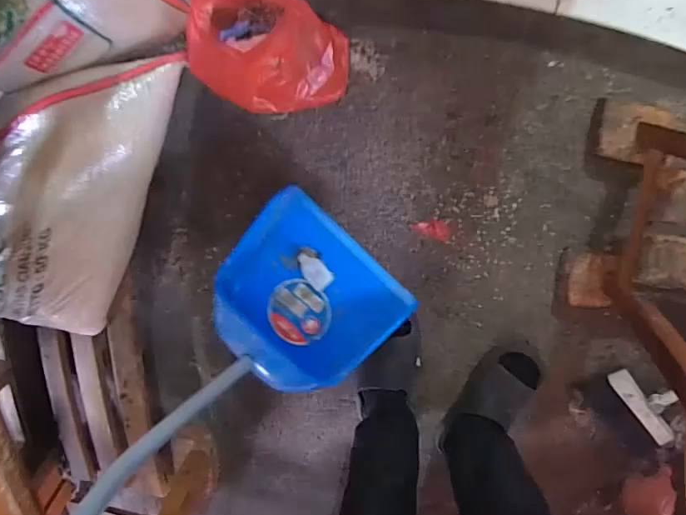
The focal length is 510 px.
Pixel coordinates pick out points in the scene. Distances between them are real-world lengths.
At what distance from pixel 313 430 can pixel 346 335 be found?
0.386m

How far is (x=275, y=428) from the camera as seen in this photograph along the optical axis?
1045 millimetres

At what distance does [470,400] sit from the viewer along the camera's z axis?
93.4 centimetres

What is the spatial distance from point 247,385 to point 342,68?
24.91 inches

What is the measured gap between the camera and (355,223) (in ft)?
2.926

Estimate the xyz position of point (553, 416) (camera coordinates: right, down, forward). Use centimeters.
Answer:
(40.7, 31.3, 90.8)

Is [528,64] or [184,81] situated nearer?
[528,64]

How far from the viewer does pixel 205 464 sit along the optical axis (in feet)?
3.344

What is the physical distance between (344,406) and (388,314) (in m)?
0.360

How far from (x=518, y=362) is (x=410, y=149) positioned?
428 mm

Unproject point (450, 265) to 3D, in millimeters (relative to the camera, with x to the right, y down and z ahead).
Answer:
(187, 14, 879)

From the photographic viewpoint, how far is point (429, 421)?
97.6cm

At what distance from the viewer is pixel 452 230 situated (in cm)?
86.3

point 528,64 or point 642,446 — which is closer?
point 528,64

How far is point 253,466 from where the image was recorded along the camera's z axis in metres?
1.088

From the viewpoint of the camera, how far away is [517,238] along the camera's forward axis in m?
0.845

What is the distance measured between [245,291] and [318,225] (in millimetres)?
142

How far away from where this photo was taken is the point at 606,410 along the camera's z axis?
2.910ft

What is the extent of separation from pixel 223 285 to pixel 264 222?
0.107 m

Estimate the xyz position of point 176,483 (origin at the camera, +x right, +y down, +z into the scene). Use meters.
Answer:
(-0.365, 0.423, 0.931)
